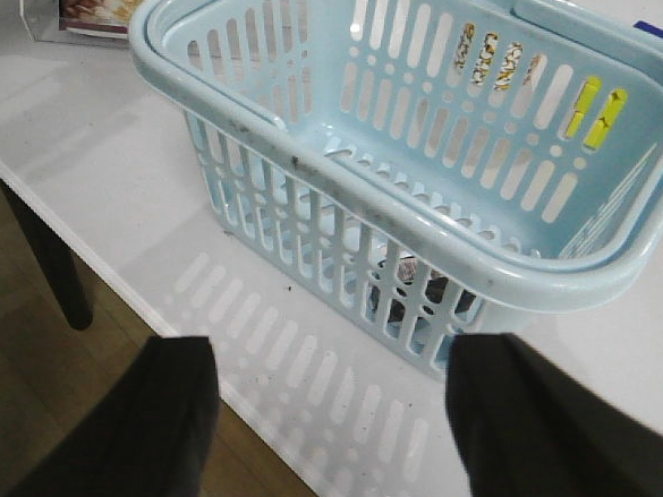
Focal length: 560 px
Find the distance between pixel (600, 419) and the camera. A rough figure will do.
8 cm

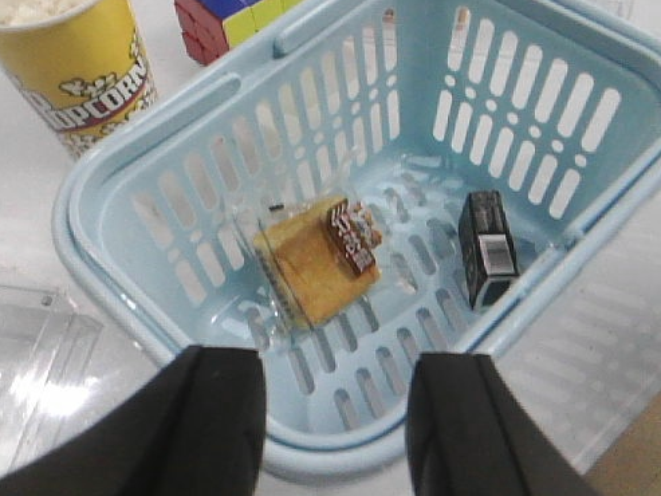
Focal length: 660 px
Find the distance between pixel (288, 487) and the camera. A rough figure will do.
44 cm

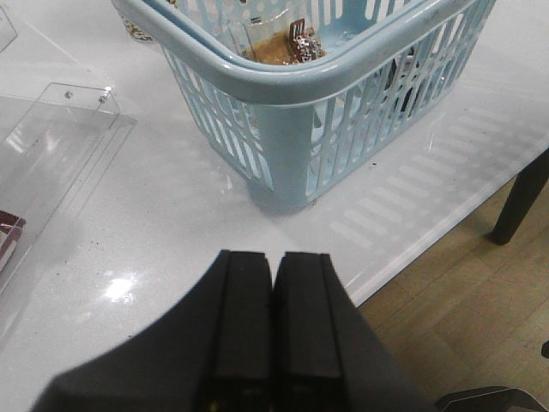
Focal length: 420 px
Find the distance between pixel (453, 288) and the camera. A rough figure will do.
116 cm

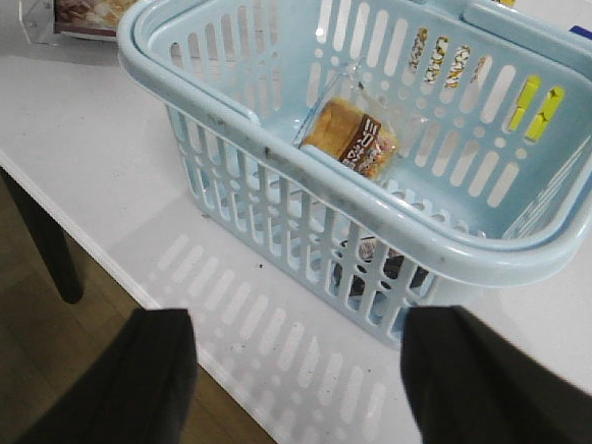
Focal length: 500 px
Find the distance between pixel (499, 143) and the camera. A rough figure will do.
43 cm

